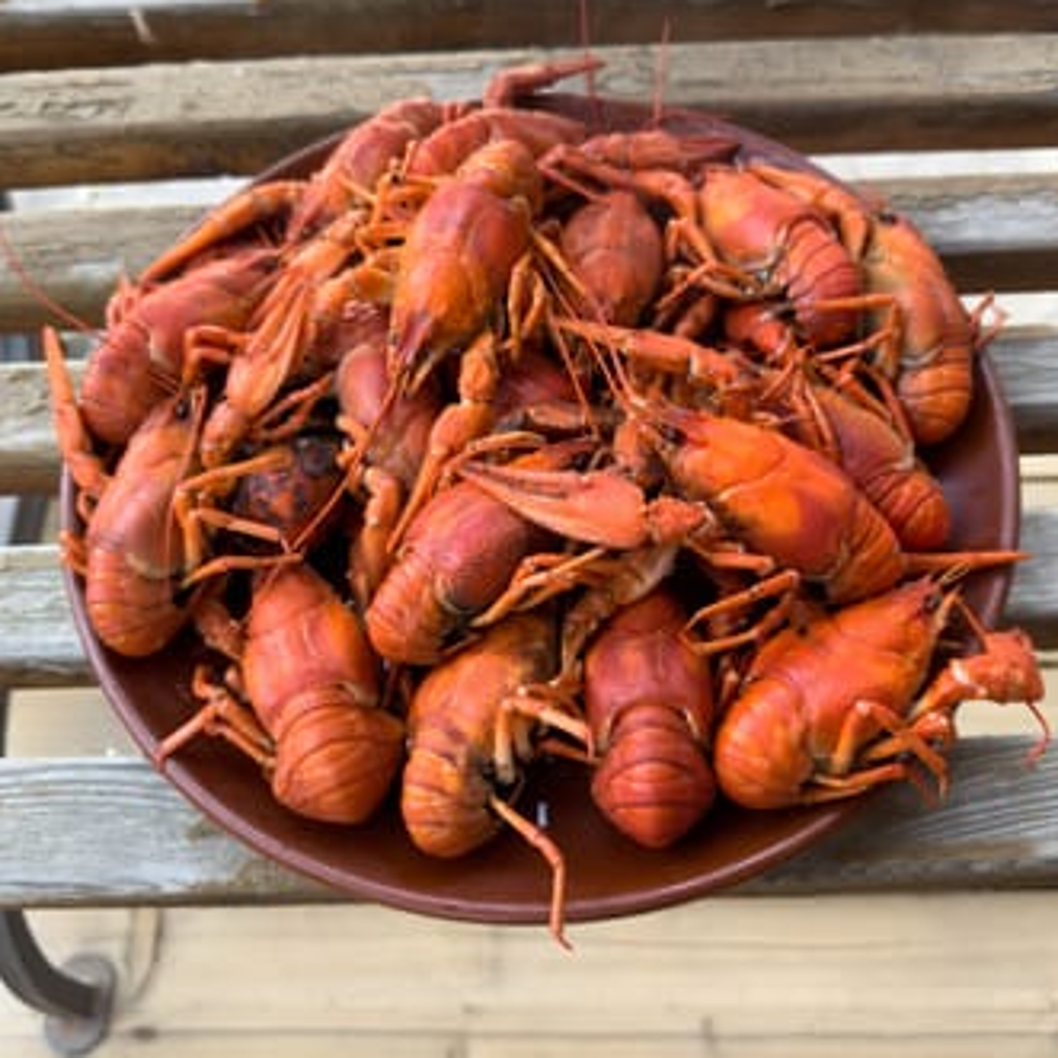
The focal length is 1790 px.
the pile of crayfish real width	0.262 m.
the brown ceramic plate real width	0.233 m.
the crayfish leg @ (548, 855) real width	0.004 m.
estimated 3D distance, the crayfish leg @ (548, 855) to the pile of crayfish @ (544, 481)	0.107 m.
